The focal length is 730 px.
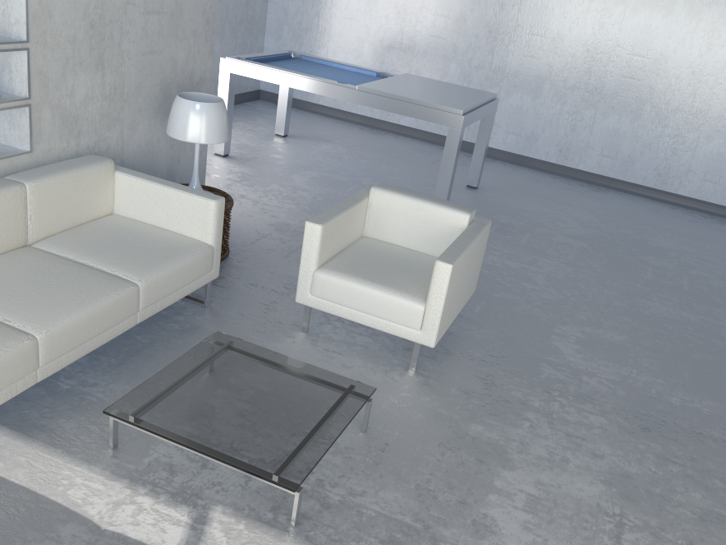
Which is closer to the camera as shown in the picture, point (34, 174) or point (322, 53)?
point (34, 174)

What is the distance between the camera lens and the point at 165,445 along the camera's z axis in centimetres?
277

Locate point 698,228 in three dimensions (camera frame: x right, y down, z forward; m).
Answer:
(3.09, -0.41, 6.63)

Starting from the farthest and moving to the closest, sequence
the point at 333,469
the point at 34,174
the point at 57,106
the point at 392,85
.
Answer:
the point at 392,85 → the point at 57,106 → the point at 34,174 → the point at 333,469

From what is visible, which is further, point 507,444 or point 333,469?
point 507,444

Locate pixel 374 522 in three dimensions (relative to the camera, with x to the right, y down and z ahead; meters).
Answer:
(0.04, 0.88, 2.56)

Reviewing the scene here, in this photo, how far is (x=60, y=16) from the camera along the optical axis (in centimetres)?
342

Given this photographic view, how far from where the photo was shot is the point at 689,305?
16.0ft

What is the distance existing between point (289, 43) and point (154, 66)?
440cm

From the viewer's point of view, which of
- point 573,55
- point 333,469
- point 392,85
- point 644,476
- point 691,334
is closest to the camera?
point 333,469

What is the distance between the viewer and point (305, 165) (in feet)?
21.2

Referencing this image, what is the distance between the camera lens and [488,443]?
3.09 m

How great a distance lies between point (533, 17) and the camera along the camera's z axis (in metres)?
7.21

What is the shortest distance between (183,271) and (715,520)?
252 cm

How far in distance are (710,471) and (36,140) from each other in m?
3.44

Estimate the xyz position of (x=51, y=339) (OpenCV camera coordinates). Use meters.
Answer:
(-1.15, 0.25, 2.72)

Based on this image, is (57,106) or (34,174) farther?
(57,106)

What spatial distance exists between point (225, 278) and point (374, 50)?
181 inches

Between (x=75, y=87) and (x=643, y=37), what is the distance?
17.7 feet

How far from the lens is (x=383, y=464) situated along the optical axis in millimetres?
2857

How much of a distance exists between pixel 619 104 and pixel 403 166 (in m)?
2.25

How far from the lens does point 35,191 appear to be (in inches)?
129

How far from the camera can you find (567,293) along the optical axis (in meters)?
4.72
